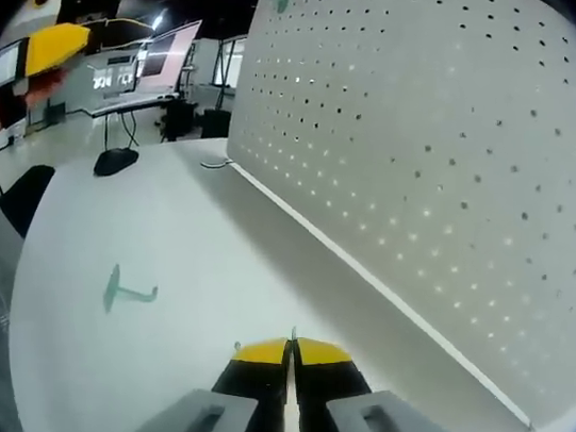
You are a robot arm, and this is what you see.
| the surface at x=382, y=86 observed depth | 17.4 cm |
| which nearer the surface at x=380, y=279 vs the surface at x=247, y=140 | the surface at x=380, y=279 |
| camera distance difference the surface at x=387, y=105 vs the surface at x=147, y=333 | 5.0 cm |
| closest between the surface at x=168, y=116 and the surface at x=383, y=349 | the surface at x=383, y=349 |
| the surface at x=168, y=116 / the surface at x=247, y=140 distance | 348.6 cm |
